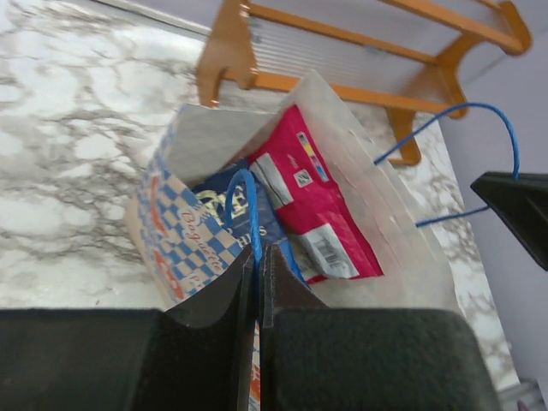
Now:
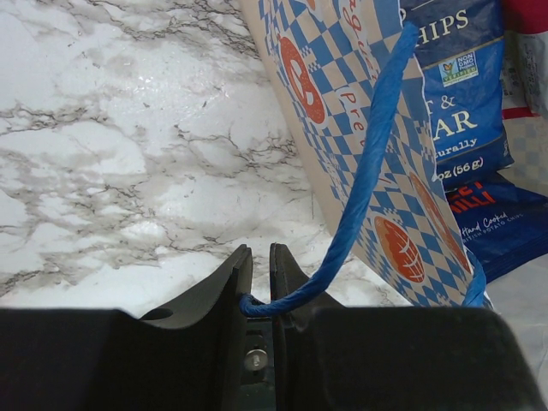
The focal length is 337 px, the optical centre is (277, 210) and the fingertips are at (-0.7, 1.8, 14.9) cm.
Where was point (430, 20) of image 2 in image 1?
[245, 232]
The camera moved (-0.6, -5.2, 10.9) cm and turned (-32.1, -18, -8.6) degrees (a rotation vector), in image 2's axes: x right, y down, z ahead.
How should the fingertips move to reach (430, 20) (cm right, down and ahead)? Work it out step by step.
In image 1: (245, 232)
Lens distortion: small
Without the rotation = (245, 232) rotated by (32.1, 18, 8.6) degrees = (371, 28)
Parallax in x = 371 - 430 = -59 px
Pixels from centre = 371 - 277 = 94 px
Depth = (focal length * move right - pixels from centre * move ahead) / parallax = (337 * (-0.6) - 94 * 10.9) / (-59) = (-202.2 - 1024.6) / (-59) = -1226.8 / (-59) = 20.8 cm
Right of the camera: about 9.5 cm
Down from the camera: about -11.9 cm
From the fingertips = (right, down, depth) - fingertips = (9.5, -11.9, 20.8) - (-0.7, 1.8, 14.9) = (10.2, -13.7, 5.9) cm
Between the fingers? no
